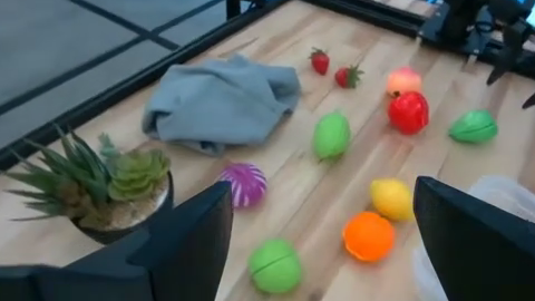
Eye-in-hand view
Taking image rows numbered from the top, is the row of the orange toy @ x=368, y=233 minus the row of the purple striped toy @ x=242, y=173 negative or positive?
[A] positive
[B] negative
A
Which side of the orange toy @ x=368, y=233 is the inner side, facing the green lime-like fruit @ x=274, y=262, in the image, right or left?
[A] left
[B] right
A
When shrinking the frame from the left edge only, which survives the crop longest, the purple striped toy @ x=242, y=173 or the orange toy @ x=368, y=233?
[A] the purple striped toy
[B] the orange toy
B
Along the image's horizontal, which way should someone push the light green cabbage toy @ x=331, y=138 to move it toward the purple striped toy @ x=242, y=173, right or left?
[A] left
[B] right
A
